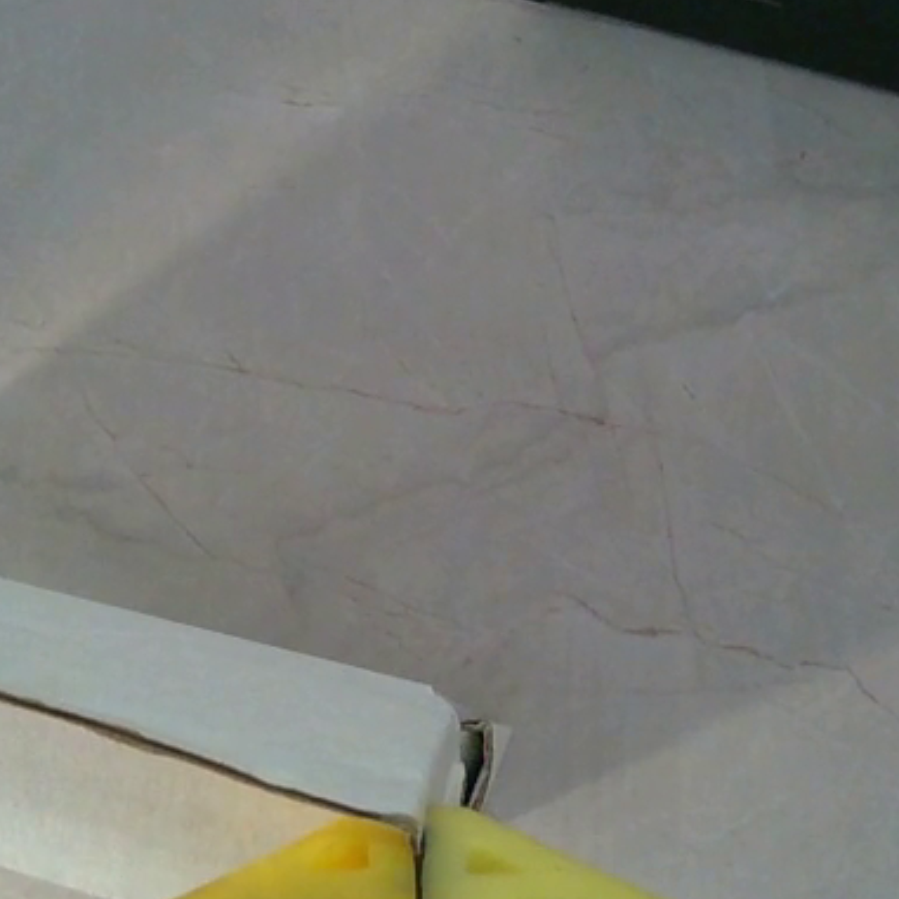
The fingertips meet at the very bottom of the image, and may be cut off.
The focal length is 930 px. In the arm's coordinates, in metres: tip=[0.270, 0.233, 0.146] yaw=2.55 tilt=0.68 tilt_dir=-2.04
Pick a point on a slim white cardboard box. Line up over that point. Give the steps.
Slim white cardboard box: at (116, 756)
Spot straight below the gripper: (475, 778)
Offset right in the image ≈ -0.032 m
Offset up in the image ≈ 0.011 m
Image right, in the arm's axes = (cos(yaw), sin(yaw)) = (cos(2.55), sin(2.55)) = (-0.830, 0.558)
Image up, in the arm's axes = (-sin(yaw), cos(yaw)) = (-0.558, -0.830)
Move = offset right × image right + offset up × image up = -0.032 × (-0.830, 0.558) + 0.011 × (-0.558, -0.830) = (0.020, -0.027) m
Target = tip + move = (0.270, 0.233) + (0.020, -0.027) = (0.290, 0.206) m
Distance to move = √(0.020² + (-0.027)²) = 0.034 m
Lined up to begin with (within 0.02 m)? 0.034 ≥ 0.02, so no
